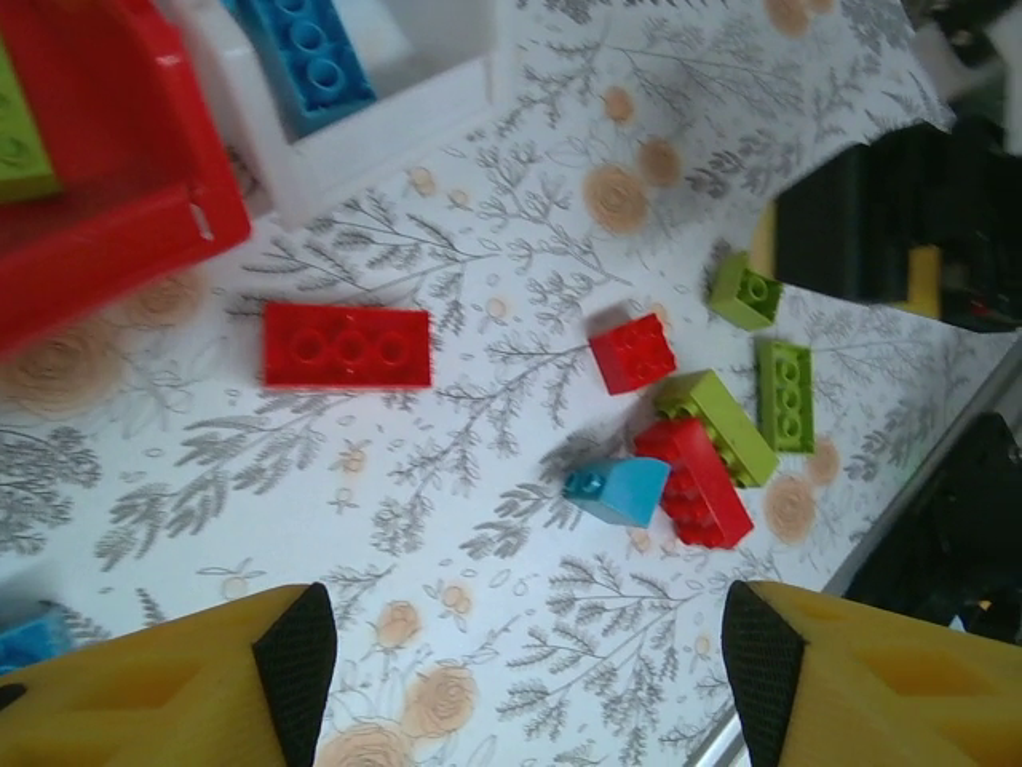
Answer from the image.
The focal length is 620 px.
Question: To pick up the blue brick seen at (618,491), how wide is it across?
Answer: About 4.4 centimeters

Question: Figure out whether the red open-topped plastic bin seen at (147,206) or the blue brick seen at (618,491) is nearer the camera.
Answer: The red open-topped plastic bin

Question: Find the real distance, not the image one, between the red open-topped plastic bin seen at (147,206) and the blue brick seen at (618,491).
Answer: About 20.7 centimeters

